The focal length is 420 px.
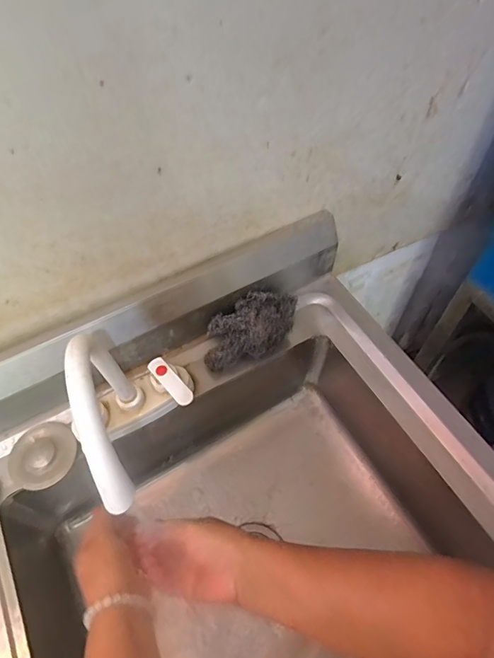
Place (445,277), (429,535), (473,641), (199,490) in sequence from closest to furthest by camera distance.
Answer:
(473,641) < (429,535) < (199,490) < (445,277)

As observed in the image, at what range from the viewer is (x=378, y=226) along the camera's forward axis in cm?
74.5

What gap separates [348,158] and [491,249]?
12.60 inches

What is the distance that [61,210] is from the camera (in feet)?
1.408

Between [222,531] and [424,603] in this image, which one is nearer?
[424,603]

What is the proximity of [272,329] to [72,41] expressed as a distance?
0.387 meters

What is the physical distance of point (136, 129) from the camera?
40.4 cm

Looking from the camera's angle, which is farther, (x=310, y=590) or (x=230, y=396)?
(x=230, y=396)

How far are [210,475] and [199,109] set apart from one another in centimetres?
56.8

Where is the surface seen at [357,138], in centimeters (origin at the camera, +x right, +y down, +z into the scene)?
(14.6, -25.1, 55.6)

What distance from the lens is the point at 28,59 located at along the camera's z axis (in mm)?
325

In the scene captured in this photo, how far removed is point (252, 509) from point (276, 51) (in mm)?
640

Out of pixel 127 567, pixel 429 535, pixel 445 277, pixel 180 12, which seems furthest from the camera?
pixel 445 277

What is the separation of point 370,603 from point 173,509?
1.421ft

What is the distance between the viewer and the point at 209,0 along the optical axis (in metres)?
0.356

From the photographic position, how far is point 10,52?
316 millimetres

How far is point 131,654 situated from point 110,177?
0.426m

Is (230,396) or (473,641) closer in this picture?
(473,641)

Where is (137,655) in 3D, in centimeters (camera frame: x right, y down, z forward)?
(-8.7, 26.0, 33.7)

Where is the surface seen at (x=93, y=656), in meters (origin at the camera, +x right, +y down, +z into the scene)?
(-0.121, 0.258, 0.333)

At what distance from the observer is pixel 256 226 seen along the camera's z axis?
594mm

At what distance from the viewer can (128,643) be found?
1.117ft

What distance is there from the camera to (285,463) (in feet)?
2.379
